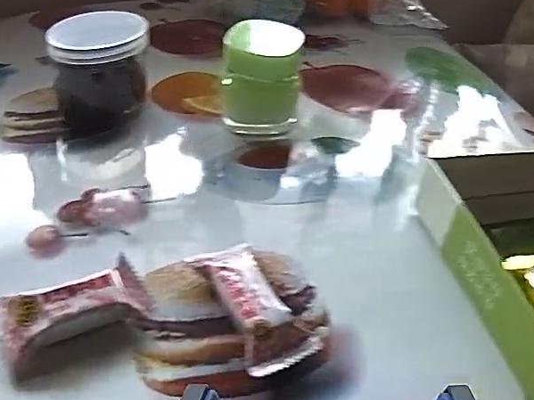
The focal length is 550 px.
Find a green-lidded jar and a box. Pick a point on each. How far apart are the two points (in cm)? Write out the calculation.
Green-lidded jar: pixel (259, 50), depth ~ 32.0 cm
Box: pixel (506, 195), depth ~ 34.5 cm
Difference in the image plane ~ 18.2 cm
Depth difference = 34.5 - 32.0 = 2.5 cm
Total distance = sqrt(difference in the image plane**2 + depth difference**2) = sqrt(18.2**2 + 2.5**2) = 18.4 cm
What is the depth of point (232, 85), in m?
0.335
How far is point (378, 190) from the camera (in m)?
0.337
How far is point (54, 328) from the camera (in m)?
0.216
